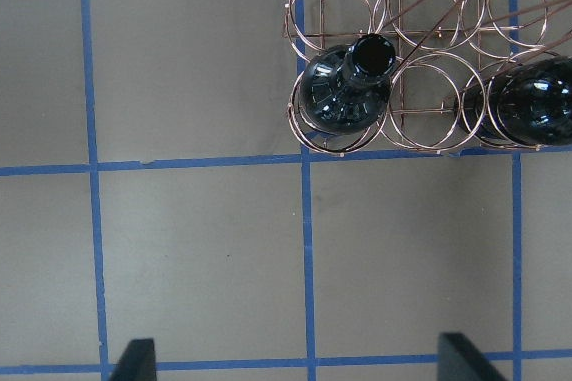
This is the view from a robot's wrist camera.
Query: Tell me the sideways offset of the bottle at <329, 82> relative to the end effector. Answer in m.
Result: 0.039 m right
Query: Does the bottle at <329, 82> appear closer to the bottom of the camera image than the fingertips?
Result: no
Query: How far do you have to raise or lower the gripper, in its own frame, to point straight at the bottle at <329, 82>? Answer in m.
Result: 0.110 m up
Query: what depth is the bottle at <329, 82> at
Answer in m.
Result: approximately 0.343 m
